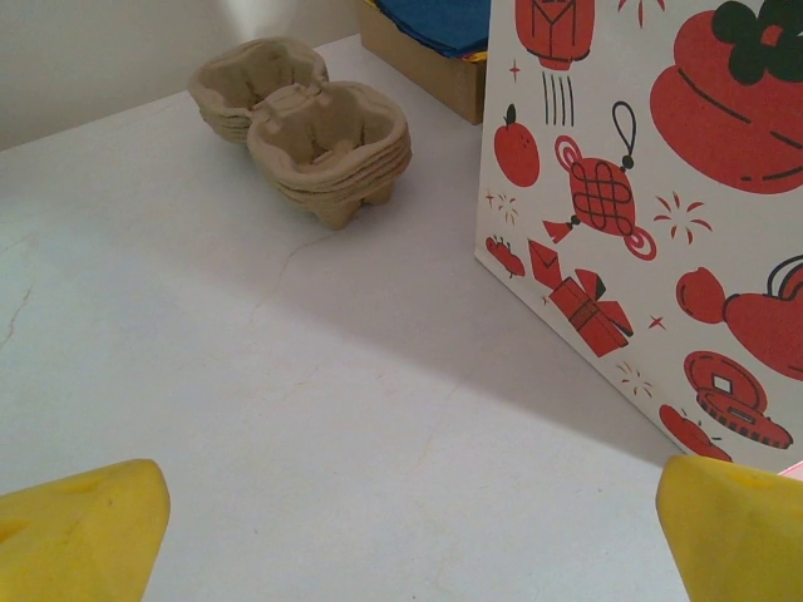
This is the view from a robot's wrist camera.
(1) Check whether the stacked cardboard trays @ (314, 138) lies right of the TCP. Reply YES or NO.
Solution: NO
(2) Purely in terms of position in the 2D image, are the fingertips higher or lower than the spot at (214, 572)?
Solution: Higher.
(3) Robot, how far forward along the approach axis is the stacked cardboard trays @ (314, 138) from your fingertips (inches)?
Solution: 13.4 inches.
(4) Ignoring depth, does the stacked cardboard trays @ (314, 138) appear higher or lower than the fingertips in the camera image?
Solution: Higher.
